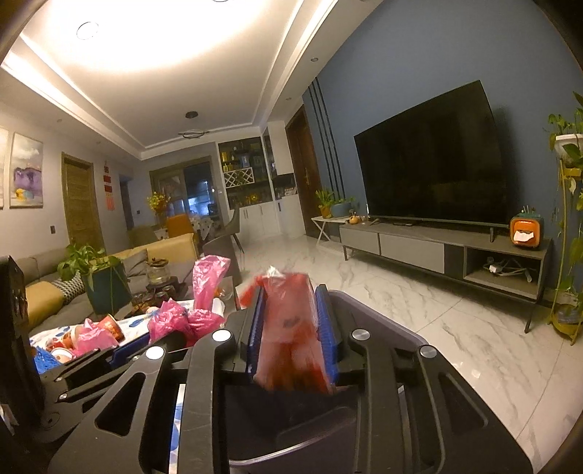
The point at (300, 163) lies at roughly 4.21m from the camera.
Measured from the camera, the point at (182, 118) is 3.29m away.
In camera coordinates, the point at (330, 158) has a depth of 2.92m.
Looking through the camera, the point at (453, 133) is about 1.01m away.
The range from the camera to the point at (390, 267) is 1.86m.
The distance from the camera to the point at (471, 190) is 1.02m.
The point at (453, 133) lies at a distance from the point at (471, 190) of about 0.37m.
